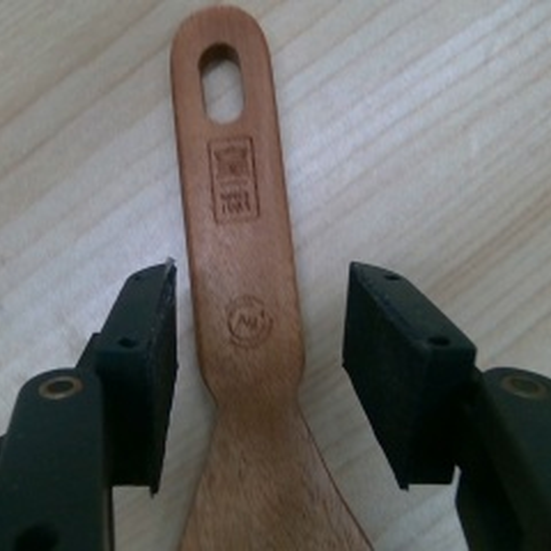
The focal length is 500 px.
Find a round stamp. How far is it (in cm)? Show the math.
Position in the image: (249, 320)
Edge pixels: (250, 297), (250, 347)
Size in pixels = 347 − 297 = 50 px
Actual size ≈ 1.2 cm
Distance from the camera = focal length × actual size / size in pixels = 500 × 1.2 / 50 = 12.0 cm
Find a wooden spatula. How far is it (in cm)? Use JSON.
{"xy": [269, 506], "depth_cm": 10.3}
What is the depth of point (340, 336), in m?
0.123
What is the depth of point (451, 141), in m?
0.124
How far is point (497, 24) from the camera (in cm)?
12.4
